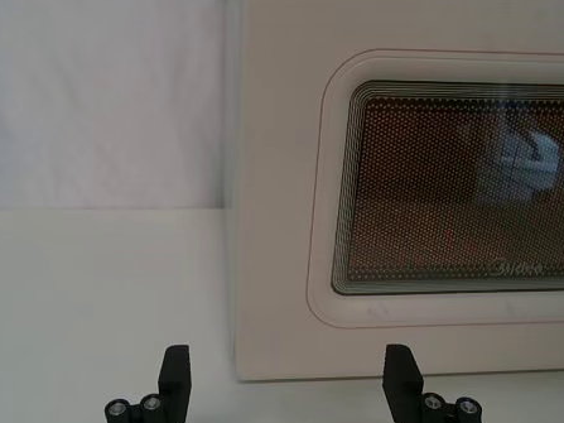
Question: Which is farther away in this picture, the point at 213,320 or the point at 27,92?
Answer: point at 27,92

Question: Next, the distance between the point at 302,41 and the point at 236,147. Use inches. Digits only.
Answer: 2.5

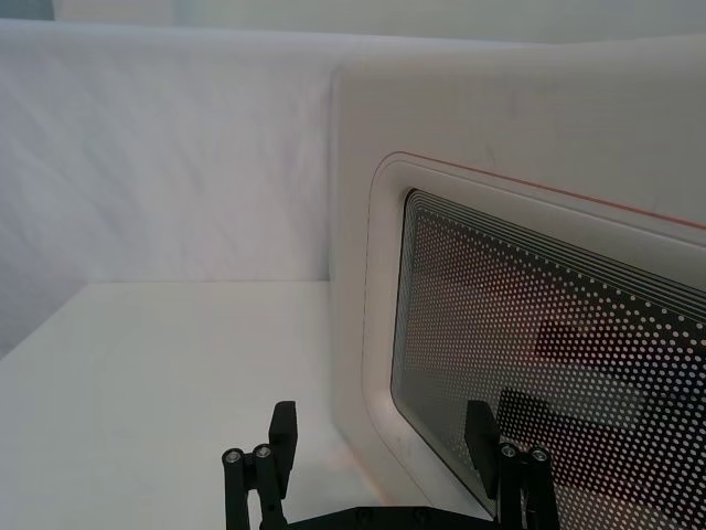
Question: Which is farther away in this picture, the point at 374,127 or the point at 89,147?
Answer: point at 89,147

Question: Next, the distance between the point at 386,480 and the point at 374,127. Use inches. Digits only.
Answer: 8.3

